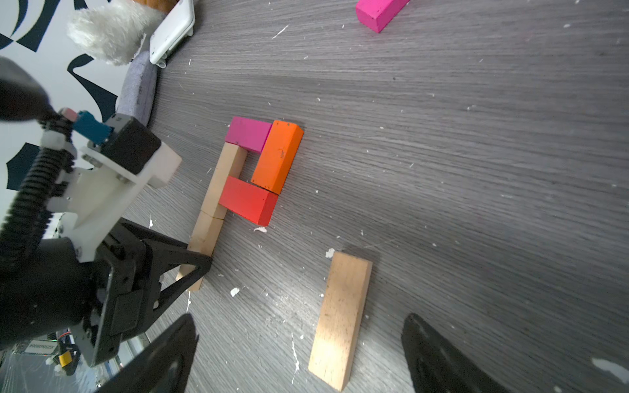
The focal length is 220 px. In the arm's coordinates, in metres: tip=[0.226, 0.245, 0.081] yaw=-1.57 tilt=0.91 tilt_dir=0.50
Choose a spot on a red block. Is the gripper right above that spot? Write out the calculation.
Red block: at (247, 199)
Going straight down, the gripper lands at: (349, 307)
Gap right in the picture: about -0.093 m
Gap up in the picture: about 0.080 m
Picture right, in the arm's axes = (cos(yaw), sin(yaw)) = (cos(-1.57), sin(-1.57)) = (0.001, -1.000)
Picture up, in the arm's axes = (-sin(yaw), cos(yaw)) = (1.000, 0.001)
Move = gap right * picture right + gap up * picture up = -0.093 * (0.001, -1.000) + 0.080 * (1.000, 0.001) = (0.080, 0.093) m
Target = tip + move = (0.226, 0.245) + (0.080, 0.093) = (0.306, 0.338) m
Distance to move = sqrt(0.080^2 + 0.093^2) = 0.123 m
Lined up (within 0.02 m)? 0.123 >= 0.02, so no
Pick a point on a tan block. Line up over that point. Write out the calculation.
Tan block: at (350, 269)
Going straight down, the gripper lands at: (349, 307)
Gap right in the picture: about 0.003 m
Gap up in the picture: about 0.022 m
Picture right, in the arm's axes = (cos(yaw), sin(yaw)) = (cos(-1.57), sin(-1.57)) = (0.001, -1.000)
Picture up, in the arm's axes = (-sin(yaw), cos(yaw)) = (1.000, 0.001)
Move = gap right * picture right + gap up * picture up = 0.003 * (0.001, -1.000) + 0.022 * (1.000, 0.001) = (0.022, -0.003) m
Target = tip + move = (0.226, 0.245) + (0.022, -0.003) = (0.248, 0.242) m
Distance to move = sqrt(0.022^2 + (-0.003)^2) = 0.022 m
Lined up to begin with (within 0.02 m)? 0.022 >= 0.02, so no
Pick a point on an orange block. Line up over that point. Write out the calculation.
Orange block: at (282, 141)
Going straight down, the gripper lands at: (349, 307)
Gap right in the picture: about -0.053 m
Gap up in the picture: about 0.125 m
Picture right, in the arm's axes = (cos(yaw), sin(yaw)) = (cos(-1.57), sin(-1.57)) = (0.001, -1.000)
Picture up, in the arm's axes = (-sin(yaw), cos(yaw)) = (1.000, 0.001)
Move = gap right * picture right + gap up * picture up = -0.053 * (0.001, -1.000) + 0.125 * (1.000, 0.001) = (0.125, 0.053) m
Target = tip + move = (0.226, 0.245) + (0.125, 0.053) = (0.351, 0.298) m
Distance to move = sqrt(0.125^2 + 0.053^2) = 0.136 m
Lined up to begin with (within 0.02 m)? 0.136 >= 0.02, so no
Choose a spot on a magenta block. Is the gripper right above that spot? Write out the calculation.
Magenta block: at (247, 133)
Going straight down, the gripper lands at: (349, 307)
Gap right in the picture: about -0.097 m
Gap up in the picture: about 0.147 m
Picture right, in the arm's axes = (cos(yaw), sin(yaw)) = (cos(-1.57), sin(-1.57)) = (0.001, -1.000)
Picture up, in the arm's axes = (-sin(yaw), cos(yaw)) = (1.000, 0.001)
Move = gap right * picture right + gap up * picture up = -0.097 * (0.001, -1.000) + 0.147 * (1.000, 0.001) = (0.147, 0.097) m
Target = tip + move = (0.226, 0.245) + (0.147, 0.097) = (0.373, 0.342) m
Distance to move = sqrt(0.147^2 + 0.097^2) = 0.176 m
Lined up (within 0.02 m)? 0.176 >= 0.02, so no
